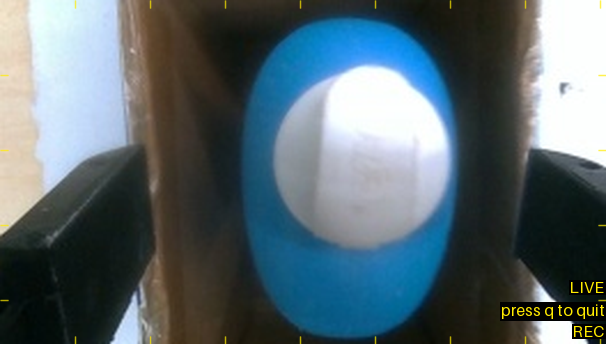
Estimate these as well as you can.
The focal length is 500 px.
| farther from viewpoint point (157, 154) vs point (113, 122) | point (113, 122) |
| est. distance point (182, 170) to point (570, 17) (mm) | 238 |
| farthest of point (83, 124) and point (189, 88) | point (83, 124) |
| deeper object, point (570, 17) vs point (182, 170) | point (570, 17) |
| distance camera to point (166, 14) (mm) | 129 |
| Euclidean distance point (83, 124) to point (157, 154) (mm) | 190 |
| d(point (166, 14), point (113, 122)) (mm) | 162 |
